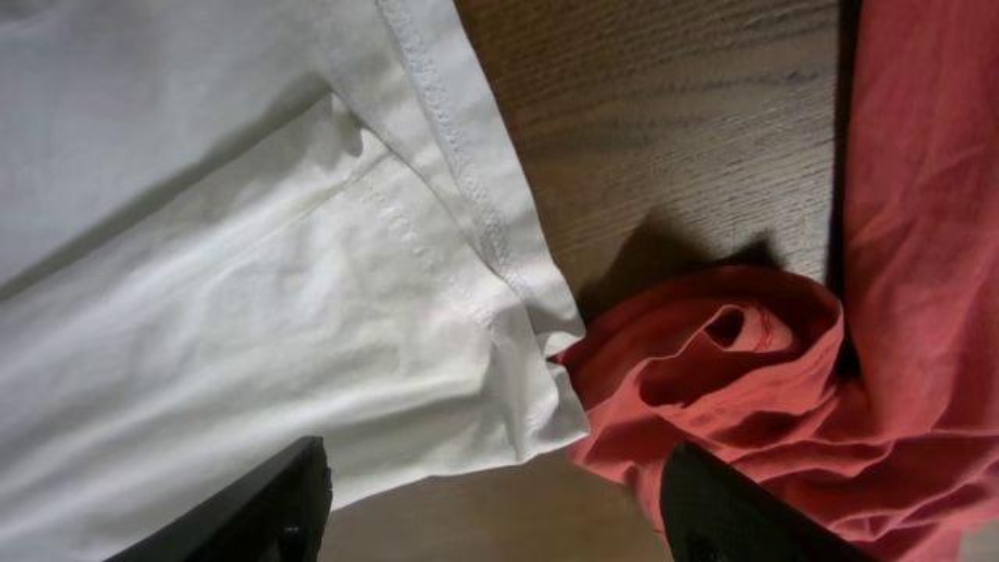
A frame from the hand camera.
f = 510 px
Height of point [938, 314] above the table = 2.2 cm
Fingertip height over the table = 10.2 cm
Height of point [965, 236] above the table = 2.3 cm
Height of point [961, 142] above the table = 1.7 cm
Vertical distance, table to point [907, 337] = 2.1 cm
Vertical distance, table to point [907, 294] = 2.0 cm
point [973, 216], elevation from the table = 2.2 cm
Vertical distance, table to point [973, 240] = 2.3 cm
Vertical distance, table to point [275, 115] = 0.0 cm
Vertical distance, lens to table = 16.5 cm
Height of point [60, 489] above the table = 0.0 cm
